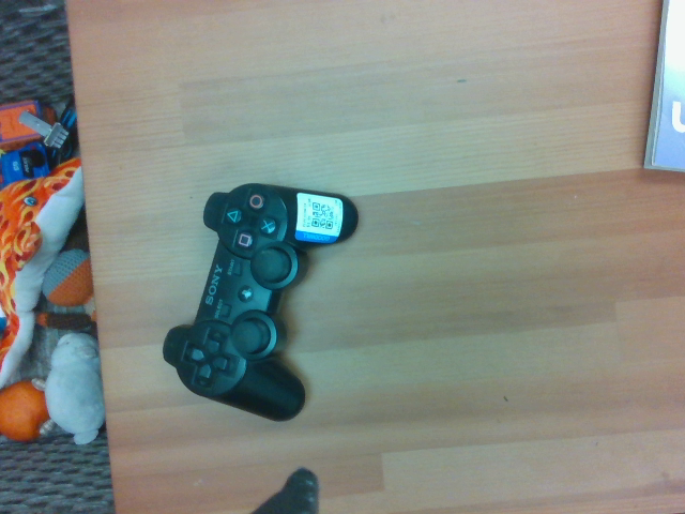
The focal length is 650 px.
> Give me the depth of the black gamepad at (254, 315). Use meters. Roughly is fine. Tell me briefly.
The depth of the black gamepad at (254, 315) is 0.40 meters.
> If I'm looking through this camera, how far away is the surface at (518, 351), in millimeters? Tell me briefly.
The estimated depth of the surface at (518, 351) from the camera is 446 millimeters.
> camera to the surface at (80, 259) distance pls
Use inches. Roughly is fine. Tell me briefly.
In this image, the depth of the surface at (80, 259) is roughly 33 inches.
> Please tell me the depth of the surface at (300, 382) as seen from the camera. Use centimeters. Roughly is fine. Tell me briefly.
Seen from the camera, the surface at (300, 382) lies at a depth of 44 centimeters.
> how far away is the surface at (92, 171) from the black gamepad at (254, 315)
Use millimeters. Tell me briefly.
The black gamepad at (254, 315) and the surface at (92, 171) sit about 163 millimeters from each other.
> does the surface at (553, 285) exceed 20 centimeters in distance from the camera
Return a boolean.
True
